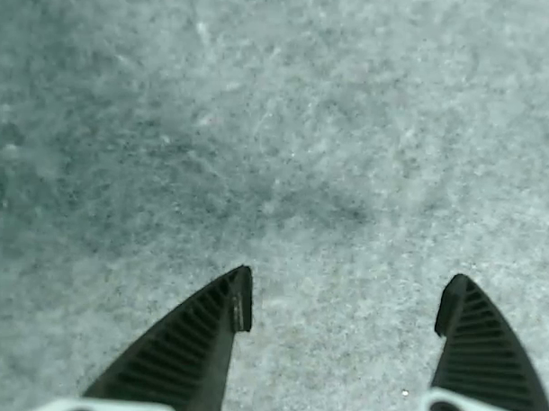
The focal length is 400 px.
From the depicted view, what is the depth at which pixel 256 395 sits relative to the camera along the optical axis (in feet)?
0.507

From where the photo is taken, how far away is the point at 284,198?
14.3cm

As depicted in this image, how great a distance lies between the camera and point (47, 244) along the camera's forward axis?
0.471 ft

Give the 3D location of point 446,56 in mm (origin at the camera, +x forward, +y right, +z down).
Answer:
(139, 59, -51)

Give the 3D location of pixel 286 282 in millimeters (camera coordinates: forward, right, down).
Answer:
(148, 4, 28)

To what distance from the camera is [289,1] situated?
0.134 metres

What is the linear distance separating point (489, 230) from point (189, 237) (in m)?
0.109

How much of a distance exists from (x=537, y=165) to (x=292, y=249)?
0.094 m

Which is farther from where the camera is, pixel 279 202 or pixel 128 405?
pixel 279 202

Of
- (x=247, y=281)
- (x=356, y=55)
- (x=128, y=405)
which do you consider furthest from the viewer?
(x=356, y=55)

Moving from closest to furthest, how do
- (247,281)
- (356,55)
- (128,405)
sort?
(128,405) → (247,281) → (356,55)

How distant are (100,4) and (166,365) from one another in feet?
0.373

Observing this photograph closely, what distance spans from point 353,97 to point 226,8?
0.168ft

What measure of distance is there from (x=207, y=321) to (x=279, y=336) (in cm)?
5.6

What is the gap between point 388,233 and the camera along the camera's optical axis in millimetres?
146

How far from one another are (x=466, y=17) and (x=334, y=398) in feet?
0.480

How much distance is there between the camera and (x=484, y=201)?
146 mm

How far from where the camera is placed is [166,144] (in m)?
0.139

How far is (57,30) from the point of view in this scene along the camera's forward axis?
13.4cm

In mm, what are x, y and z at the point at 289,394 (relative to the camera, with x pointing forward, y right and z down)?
(155, 6, 72)

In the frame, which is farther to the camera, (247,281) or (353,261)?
(353,261)

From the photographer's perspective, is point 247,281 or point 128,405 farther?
point 247,281

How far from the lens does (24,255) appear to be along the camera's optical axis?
0.473 ft
